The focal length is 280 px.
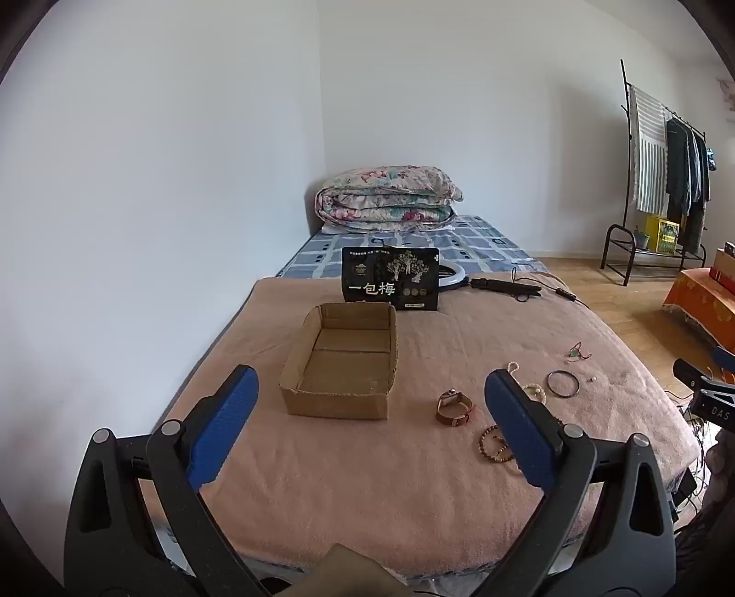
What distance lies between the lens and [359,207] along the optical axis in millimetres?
1377

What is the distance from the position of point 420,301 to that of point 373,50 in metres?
1.754

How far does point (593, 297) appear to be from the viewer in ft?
4.298

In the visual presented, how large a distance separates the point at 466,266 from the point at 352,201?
68.8 cm

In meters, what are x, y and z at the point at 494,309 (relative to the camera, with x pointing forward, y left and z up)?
(0.665, -0.319, -0.051)

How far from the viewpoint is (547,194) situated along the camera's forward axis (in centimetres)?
171.5

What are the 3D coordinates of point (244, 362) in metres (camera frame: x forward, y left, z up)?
(0.522, 0.251, -0.147)

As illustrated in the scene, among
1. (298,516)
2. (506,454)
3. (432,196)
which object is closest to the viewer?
(298,516)

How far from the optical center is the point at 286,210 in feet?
3.619

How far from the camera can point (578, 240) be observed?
182.9 centimetres

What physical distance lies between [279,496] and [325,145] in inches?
73.98

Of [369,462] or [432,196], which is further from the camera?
[432,196]

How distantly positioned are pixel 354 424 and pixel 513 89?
215.2 cm

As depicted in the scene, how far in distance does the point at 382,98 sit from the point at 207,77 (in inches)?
54.97

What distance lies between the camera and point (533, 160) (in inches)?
63.98

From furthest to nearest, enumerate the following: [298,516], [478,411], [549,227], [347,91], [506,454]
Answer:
[549,227], [347,91], [478,411], [506,454], [298,516]

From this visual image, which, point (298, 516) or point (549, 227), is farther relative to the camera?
point (549, 227)

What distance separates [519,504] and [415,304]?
0.506 metres

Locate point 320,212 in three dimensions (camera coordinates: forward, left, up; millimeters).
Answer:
(1362, 237, 384)

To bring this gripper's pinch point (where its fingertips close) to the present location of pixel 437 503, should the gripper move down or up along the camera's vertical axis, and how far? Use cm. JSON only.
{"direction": "down", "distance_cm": 22.5}

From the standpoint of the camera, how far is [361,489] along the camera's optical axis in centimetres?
29.1

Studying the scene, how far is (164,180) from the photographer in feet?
1.329

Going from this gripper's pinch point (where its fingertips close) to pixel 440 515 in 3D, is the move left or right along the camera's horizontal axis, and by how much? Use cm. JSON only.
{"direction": "right", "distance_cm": 8.5}

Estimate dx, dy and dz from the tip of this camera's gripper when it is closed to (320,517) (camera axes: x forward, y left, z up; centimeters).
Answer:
(12.3, 5.7, -23.8)

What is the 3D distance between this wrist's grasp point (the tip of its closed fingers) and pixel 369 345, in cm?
44.2

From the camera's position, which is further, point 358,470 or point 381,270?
point 381,270

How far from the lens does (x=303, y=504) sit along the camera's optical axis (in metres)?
0.269
